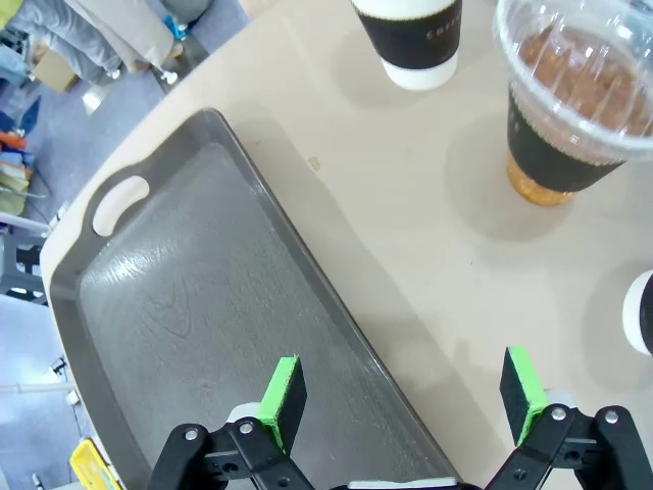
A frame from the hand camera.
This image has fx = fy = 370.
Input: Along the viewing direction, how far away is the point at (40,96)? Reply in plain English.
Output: The point at (40,96) appears at a camera distance of 211.8 centimeters.
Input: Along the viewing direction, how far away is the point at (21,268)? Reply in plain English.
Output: The point at (21,268) appears at a camera distance of 152.8 centimeters.
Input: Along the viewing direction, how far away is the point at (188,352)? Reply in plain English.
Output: The point at (188,352) appears at a camera distance of 29.3 centimeters.
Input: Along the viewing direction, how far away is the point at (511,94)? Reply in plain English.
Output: The point at (511,94) appears at a camera distance of 14.1 centimeters.
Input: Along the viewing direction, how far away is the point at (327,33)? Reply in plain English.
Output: The point at (327,33) appears at a camera distance of 30.0 centimeters.
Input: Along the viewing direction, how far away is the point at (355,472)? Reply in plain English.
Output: The point at (355,472) appears at a camera distance of 23.6 centimeters.
